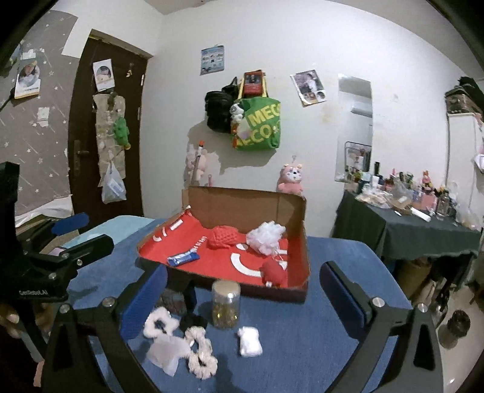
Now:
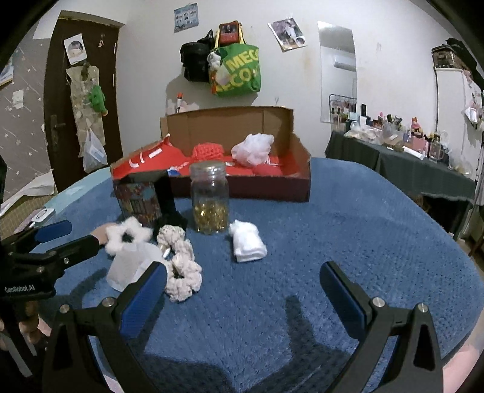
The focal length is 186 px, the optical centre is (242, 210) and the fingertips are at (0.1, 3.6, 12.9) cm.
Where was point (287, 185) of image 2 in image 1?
[288, 293]
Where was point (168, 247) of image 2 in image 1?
[193, 340]
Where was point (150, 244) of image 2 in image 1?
[181, 339]
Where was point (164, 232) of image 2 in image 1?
[190, 331]
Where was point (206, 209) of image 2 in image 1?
[222, 312]
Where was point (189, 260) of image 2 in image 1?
[210, 356]
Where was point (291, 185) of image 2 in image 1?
[291, 293]
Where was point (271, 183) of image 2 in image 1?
[275, 291]
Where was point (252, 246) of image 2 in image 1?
[253, 350]
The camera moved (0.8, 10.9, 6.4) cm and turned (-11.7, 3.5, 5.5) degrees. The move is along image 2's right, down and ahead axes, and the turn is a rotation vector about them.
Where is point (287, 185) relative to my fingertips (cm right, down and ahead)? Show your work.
In image 1: (288, 293)
Lens distortion: too large to triangulate
Estimated depth ≈ 25.2 cm
Right of the camera ≈ 6.3 cm
Down from the camera ≈ -3.5 cm
Offset = (right, down, depth) - fingertips = (6.3, -3.5, 25.2) - (0.1, 3.6, 12.9) = (6.2, -7.1, 12.3) cm
Would the fingertips close on that exact spot? no
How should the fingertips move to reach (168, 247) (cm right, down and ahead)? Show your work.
In image 1: (193, 340)
Lens distortion: too large to triangulate
Estimated depth ≈ 17.6 cm
Right of the camera ≈ -7.5 cm
Down from the camera ≈ 3.8 cm
Offset = (right, down, depth) - fingertips = (-7.5, 3.8, 17.6) - (0.1, 3.6, 12.9) = (-7.6, 0.2, 4.7) cm
Would the fingertips close on that exact spot? no
